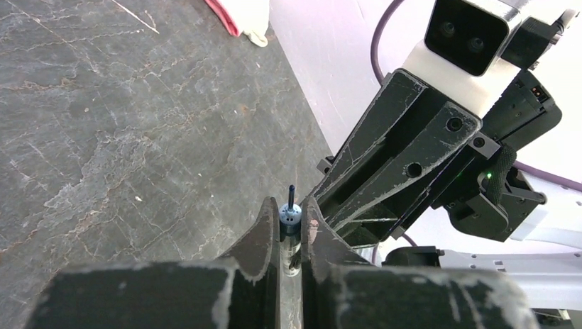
Q1. Range to the point at <409, 91>, in inches? Number only.
A1. 6.9

Q2. As seen in the photo, which lies farther from the camera: the point at <35, 33> or the point at <148, 52>?
A2. point at <148, 52>

Q3. what depth is the point at <248, 183> at
Measure in inches. Number only.
A3. 14.3

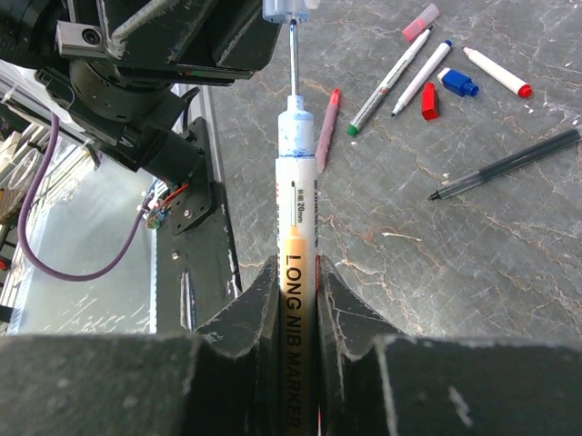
Q4. Range to the point at <562, 134>, in inches? Number only.
A4. 9.8

Q5. As seen in the photo, which lies farther from the camera: the point at <341, 34> or the point at <564, 171>?
A5. point at <341, 34>

Q6. what depth is the point at <299, 406> at
Measure in inches. Number only.
A6. 4.1

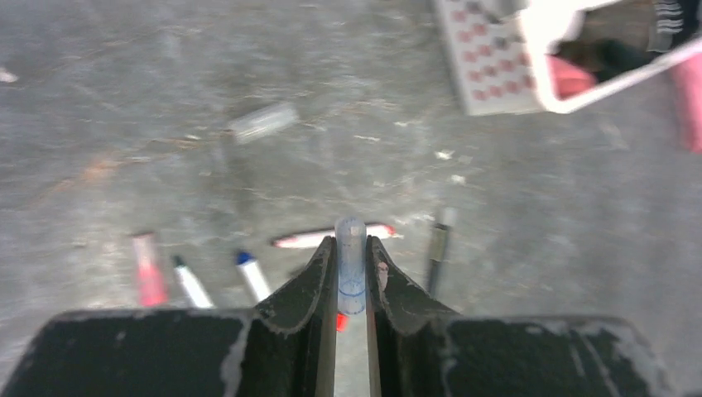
Q7. Range to the point at <454, 197>, in inches? Number only.
A7. 11.6

Q8. As seen in the photo, which lies farther from the camera: the point at <550, 291> or the point at <225, 108>?
A8. point at <550, 291>

Q9. what depth is the point at <622, 172> at
Measure in inches. Number only.
A9. 15.7

